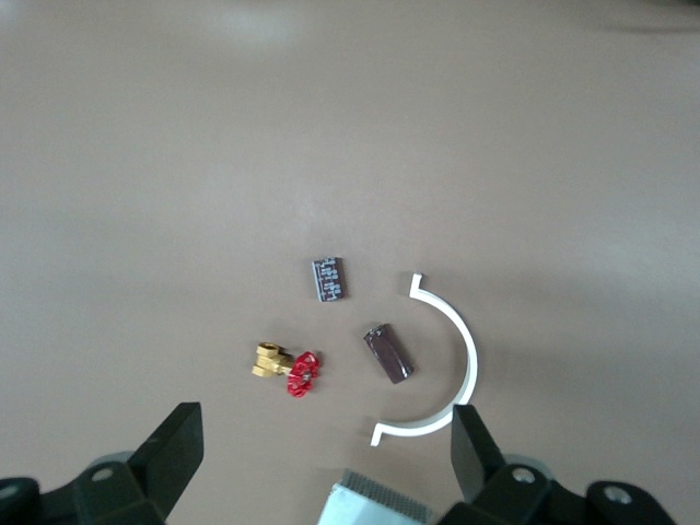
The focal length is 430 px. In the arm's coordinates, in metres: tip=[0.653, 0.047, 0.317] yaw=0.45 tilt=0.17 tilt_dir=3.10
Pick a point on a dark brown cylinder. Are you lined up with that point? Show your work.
Dark brown cylinder: pixel (388, 356)
Spot straight below the gripper: (388, 318)
Gap right in the picture ≈ 0.002 m
Gap up in the picture ≈ -0.037 m
Picture right, in the arm's axes = (cos(yaw), sin(yaw)) = (cos(0.45), sin(0.45)) = (0.900, 0.435)
Picture up, in the arm's axes = (-sin(yaw), cos(yaw)) = (-0.435, 0.900)
Move = gap right * picture right + gap up * picture up = 0.002 * (0.900, 0.435) + (-0.037) * (-0.435, 0.900) = (0.018, -0.032) m
New position = tip + move = (0.653, 0.047) + (0.018, -0.032) = (0.671, 0.015) m
Distance to move = sqrt(0.018^2 + (-0.032)^2) = 0.037 m
Lined up (within 0.02 m)? 0.037 >= 0.02, so no
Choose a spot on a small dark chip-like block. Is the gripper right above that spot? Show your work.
Small dark chip-like block: pixel (328, 279)
Spot straight below the gripper: (388, 318)
Gap right in the picture ≈ -0.063 m
Gap up in the picture ≈ 0.047 m
Picture right, in the arm's axes = (cos(yaw), sin(yaw)) = (cos(0.45), sin(0.45)) = (0.900, 0.435)
Picture up, in the arm's axes = (-sin(yaw), cos(yaw)) = (-0.435, 0.900)
Move = gap right * picture right + gap up * picture up = -0.063 * (0.900, 0.435) + 0.047 * (-0.435, 0.900) = (-0.077, 0.015) m
New position = tip + move = (0.653, 0.047) + (-0.077, 0.015) = (0.576, 0.062) m
Distance to move = sqrt((-0.077)^2 + 0.015^2) = 0.078 m
Lined up (within 0.02 m)? 0.078 >= 0.02, so no
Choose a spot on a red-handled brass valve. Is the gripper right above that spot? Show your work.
Red-handled brass valve: pixel (286, 368)
Spot straight below the gripper: (388, 318)
Gap right in the picture ≈ -0.115 m
Gap up in the picture ≈ -0.053 m
Picture right, in the arm's axes = (cos(yaw), sin(yaw)) = (cos(0.45), sin(0.45)) = (0.900, 0.435)
Picture up, in the arm's axes = (-sin(yaw), cos(yaw)) = (-0.435, 0.900)
Move = gap right * picture right + gap up * picture up = -0.115 * (0.900, 0.435) + (-0.053) * (-0.435, 0.900) = (-0.080, -0.098) m
New position = tip + move = (0.653, 0.047) + (-0.080, -0.098) = (0.573, -0.051) m
Distance to move = sqrt((-0.080)^2 + (-0.098)^2) = 0.127 m
Lined up (within 0.02 m)? 0.127 >= 0.02, so no
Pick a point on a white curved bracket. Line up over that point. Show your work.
White curved bracket: pixel (473, 369)
Spot straight below the gripper: (388, 318)
Gap right in the picture ≈ 0.092 m
Gap up in the picture ≈ -0.052 m
Picture right, in the arm's axes = (cos(yaw), sin(yaw)) = (cos(0.45), sin(0.45)) = (0.900, 0.435)
Picture up, in the arm's axes = (-sin(yaw), cos(yaw)) = (-0.435, 0.900)
Move = gap right * picture right + gap up * picture up = 0.092 * (0.900, 0.435) + (-0.052) * (-0.435, 0.900) = (0.105, -0.007) m
New position = tip + move = (0.653, 0.047) + (0.105, -0.007) = (0.758, 0.040) m
Distance to move = sqrt(0.105^2 + (-0.007)^2) = 0.105 m
Lined up already (within 0.02 m)? 0.105 >= 0.02, so no
